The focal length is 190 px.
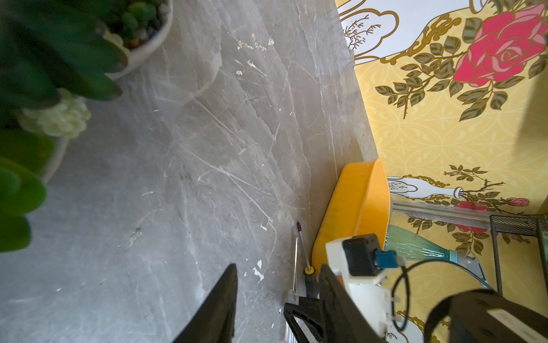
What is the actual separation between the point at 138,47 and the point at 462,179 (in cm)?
81.5

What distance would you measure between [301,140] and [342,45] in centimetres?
24.2

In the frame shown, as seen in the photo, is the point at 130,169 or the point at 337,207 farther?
the point at 337,207

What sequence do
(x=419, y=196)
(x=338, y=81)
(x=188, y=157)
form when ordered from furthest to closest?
(x=419, y=196) → (x=338, y=81) → (x=188, y=157)

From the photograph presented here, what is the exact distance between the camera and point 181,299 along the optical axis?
16.1 centimetres

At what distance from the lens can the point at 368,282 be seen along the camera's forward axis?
0.584 feet

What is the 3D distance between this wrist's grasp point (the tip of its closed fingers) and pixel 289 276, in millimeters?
201

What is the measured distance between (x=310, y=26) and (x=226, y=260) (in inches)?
12.94

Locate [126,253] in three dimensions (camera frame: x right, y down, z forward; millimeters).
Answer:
(-103, 56, 133)

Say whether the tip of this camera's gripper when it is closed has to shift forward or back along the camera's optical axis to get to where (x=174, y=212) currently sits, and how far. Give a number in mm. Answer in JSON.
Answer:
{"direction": "forward", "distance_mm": 61}

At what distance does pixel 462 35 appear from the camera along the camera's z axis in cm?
34.9

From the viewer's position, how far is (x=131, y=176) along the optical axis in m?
0.13

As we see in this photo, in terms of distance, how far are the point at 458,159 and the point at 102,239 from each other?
76.0 centimetres

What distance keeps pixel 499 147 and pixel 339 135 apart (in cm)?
42.9

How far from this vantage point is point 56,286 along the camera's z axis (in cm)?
10.9

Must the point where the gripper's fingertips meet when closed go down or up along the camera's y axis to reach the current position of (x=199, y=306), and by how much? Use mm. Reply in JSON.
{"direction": "down", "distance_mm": 68}

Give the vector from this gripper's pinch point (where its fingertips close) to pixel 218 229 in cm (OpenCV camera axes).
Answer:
(-5.5, 0.7, 9.1)

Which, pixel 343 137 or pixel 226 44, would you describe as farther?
pixel 343 137

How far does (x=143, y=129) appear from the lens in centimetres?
13.9

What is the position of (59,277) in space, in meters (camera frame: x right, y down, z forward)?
(-0.124, 0.059, 0.110)

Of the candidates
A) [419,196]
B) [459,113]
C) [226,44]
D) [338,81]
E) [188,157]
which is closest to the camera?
[188,157]

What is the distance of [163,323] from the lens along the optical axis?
151mm

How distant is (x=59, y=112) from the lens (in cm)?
7.2

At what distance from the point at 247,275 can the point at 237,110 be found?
6.68 inches

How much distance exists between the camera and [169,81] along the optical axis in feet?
0.49

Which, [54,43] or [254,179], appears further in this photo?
[254,179]

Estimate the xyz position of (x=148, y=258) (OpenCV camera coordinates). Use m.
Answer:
(-0.095, 0.064, 0.142)
